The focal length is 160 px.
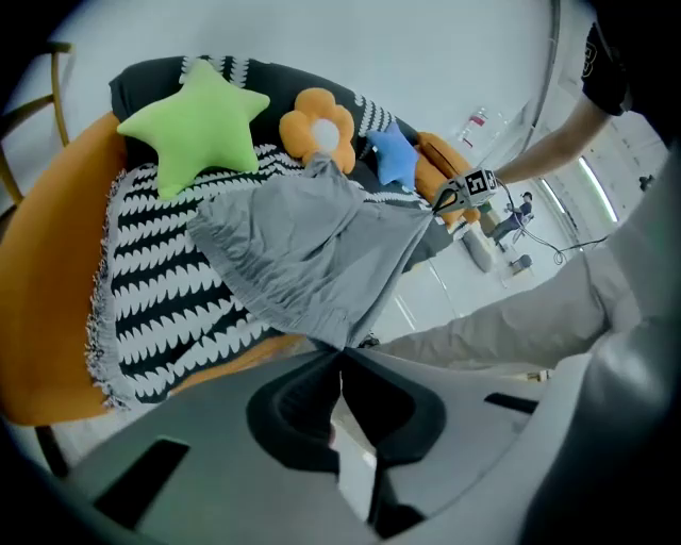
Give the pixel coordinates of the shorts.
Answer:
[310, 256]

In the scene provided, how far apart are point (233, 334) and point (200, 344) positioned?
0.048m

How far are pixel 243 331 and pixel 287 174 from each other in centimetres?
40.7

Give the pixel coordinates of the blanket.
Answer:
[160,278]

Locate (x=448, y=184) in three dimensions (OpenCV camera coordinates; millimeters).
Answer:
(316, -236, 374)

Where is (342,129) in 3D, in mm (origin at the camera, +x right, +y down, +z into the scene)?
(20, -518, 494)

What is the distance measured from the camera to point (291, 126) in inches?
15.07

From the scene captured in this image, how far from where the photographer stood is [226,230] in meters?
0.224

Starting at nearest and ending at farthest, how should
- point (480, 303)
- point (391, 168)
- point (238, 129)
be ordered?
point (238, 129) < point (391, 168) < point (480, 303)

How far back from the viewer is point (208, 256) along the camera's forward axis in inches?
8.29

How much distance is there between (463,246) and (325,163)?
93.05 inches

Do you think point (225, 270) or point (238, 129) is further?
point (238, 129)

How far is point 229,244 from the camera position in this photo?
0.228 meters

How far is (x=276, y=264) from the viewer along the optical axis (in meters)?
0.247

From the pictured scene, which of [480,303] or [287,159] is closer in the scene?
[287,159]

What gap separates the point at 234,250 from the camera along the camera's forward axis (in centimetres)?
23.0

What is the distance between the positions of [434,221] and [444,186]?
369mm

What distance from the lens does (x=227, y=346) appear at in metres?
0.184

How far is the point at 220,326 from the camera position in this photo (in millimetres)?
188
